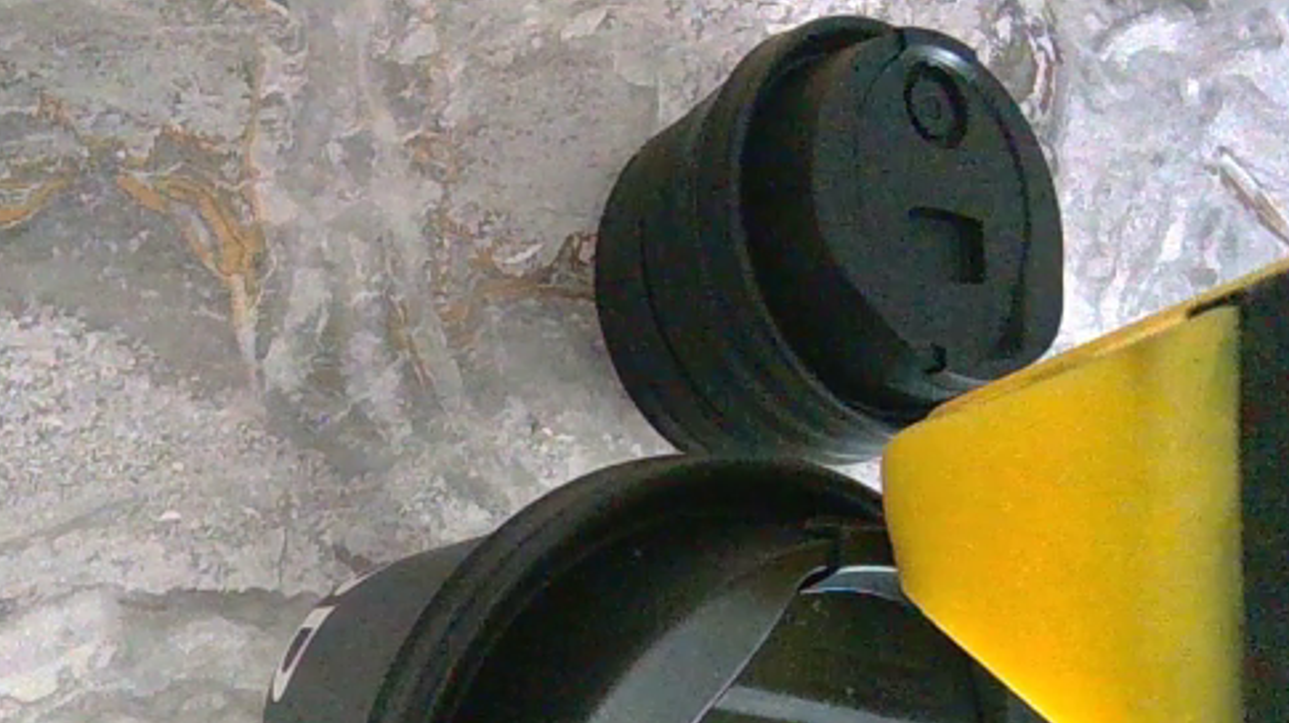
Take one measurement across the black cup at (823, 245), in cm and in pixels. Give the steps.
True size ≈ 9.8 cm
Opposite edges: (617, 367), (1027, 126)
Size in the image = √((1027 - 617)² + (367 - 126)²) = 476 px
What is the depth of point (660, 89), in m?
0.248
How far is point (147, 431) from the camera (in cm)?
19.4
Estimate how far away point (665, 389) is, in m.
0.228
